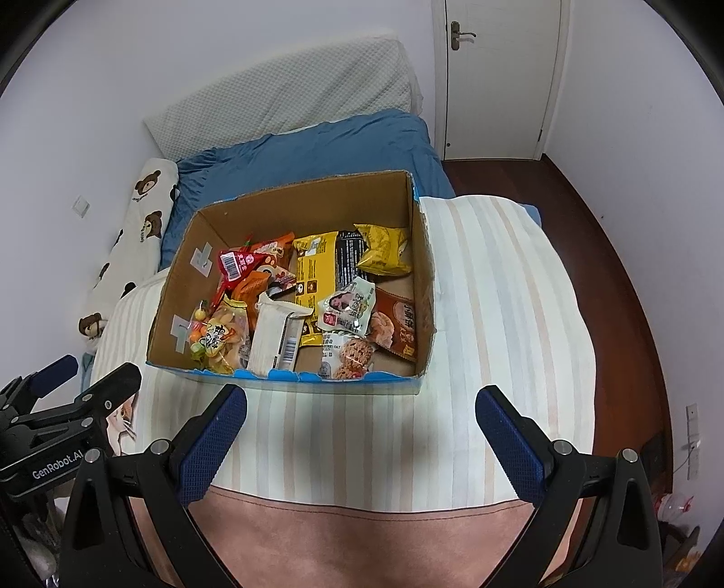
- Find the real distance, not the image one, between the spot at pixel (477, 337) and the spot at pixel (479, 234). (Unit: m) Digits only.
= 0.164
- From the camera's point of view, how much farther is the spot at pixel (133, 237) than the spot at pixel (479, 234) (m)? Digits only.
= 0.481
- Depth order question: does the spot at pixel (170, 131) come after the spot at pixel (477, 337) going away from the camera?
= Yes.
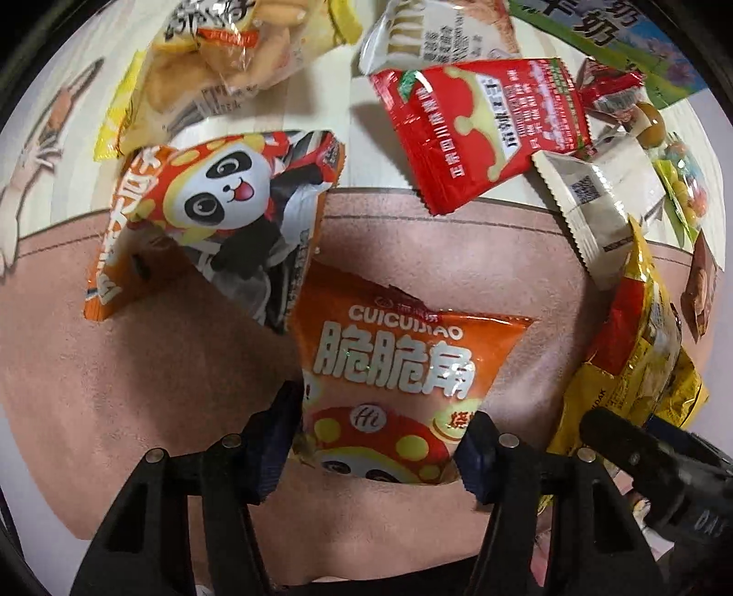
- Find the real distance, not the image one, between the spot at pixel (213, 485) and the spot at pixel (274, 430). (Unit: m) Digits only.
= 0.028
